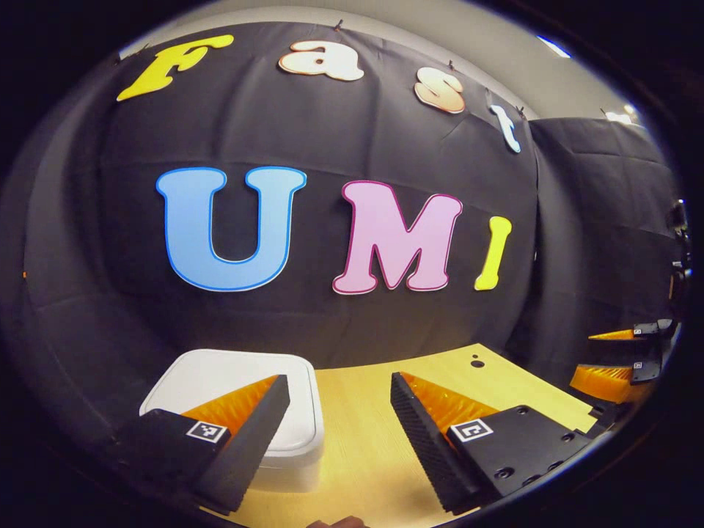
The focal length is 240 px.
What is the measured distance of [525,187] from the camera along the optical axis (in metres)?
0.688

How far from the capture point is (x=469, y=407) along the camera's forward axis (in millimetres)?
84

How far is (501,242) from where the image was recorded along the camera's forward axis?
707mm

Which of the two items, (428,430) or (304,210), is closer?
(428,430)

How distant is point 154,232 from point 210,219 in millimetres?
147

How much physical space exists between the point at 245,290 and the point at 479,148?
845 mm

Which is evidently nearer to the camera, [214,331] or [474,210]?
[214,331]

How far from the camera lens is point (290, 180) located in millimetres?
465

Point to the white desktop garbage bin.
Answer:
[224, 374]

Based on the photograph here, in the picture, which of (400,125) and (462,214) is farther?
(462,214)

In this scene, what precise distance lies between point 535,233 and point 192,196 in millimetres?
1163

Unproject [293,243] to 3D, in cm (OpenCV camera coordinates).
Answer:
(-13.0, -5.2, 51.2)

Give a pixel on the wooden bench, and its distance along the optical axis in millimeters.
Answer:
(370, 440), 396 millimeters

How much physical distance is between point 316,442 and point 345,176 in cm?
54.4

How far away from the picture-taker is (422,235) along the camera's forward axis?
59.7 cm

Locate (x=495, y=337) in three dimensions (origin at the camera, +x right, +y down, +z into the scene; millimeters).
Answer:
(636, 360, 849)

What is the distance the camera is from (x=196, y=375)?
237mm

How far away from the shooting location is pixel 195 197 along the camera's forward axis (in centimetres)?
39.4

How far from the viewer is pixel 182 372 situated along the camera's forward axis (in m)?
0.235
